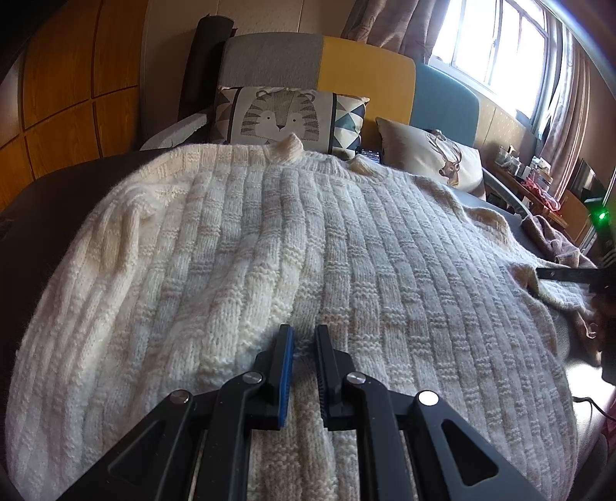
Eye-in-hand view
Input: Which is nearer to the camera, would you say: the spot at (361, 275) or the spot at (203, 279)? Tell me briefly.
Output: The spot at (203, 279) is the nearer one.
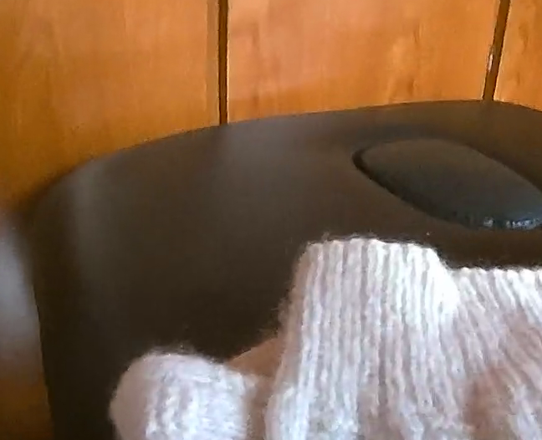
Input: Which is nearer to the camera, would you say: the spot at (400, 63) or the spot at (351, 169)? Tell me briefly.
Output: The spot at (351, 169) is the nearer one.
